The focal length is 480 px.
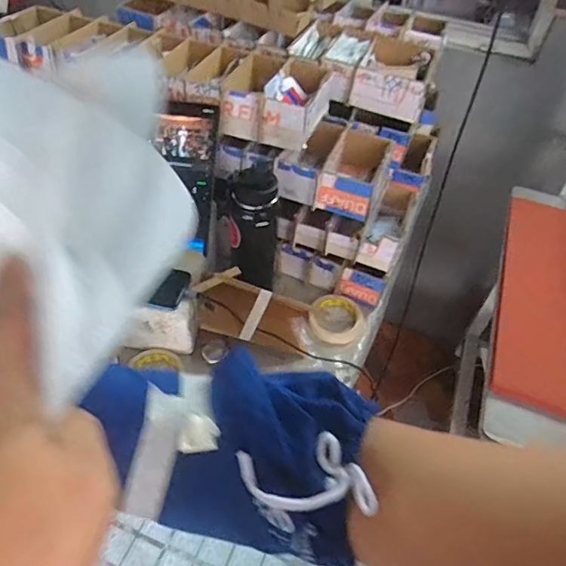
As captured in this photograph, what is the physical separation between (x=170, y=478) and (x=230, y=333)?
1.642 feet

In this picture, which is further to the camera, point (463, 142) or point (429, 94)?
point (463, 142)

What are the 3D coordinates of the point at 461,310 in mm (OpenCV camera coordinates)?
(701, 108, 1886)

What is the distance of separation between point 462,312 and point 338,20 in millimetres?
1245

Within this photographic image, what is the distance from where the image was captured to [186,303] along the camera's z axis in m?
0.73

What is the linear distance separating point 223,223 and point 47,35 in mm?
497

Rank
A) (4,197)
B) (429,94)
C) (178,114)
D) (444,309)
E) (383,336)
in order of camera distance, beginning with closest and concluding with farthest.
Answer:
1. (4,197)
2. (178,114)
3. (429,94)
4. (383,336)
5. (444,309)

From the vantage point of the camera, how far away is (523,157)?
4.191ft

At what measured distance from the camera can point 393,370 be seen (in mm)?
1694

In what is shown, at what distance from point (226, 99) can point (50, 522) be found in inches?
28.82

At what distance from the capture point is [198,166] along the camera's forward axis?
80.0 centimetres

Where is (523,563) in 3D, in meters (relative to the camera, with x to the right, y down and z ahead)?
(0.103, 0.120, 0.206)

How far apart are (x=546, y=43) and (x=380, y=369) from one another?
105.9 cm

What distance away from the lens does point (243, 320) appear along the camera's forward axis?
760 mm

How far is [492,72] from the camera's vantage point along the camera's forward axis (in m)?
1.26

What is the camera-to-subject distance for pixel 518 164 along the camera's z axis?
130.6cm

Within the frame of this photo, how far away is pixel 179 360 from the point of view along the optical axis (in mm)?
787

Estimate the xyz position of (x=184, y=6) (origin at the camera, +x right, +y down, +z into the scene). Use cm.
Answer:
(-19.9, -55.9, 97.1)

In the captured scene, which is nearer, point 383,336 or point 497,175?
point 497,175

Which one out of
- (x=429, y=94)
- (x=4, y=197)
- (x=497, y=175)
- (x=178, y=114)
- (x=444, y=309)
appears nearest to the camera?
(x=4, y=197)

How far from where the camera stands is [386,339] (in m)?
1.67

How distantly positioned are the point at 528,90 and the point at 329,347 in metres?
0.84

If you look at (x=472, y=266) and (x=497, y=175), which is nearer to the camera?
(x=497, y=175)
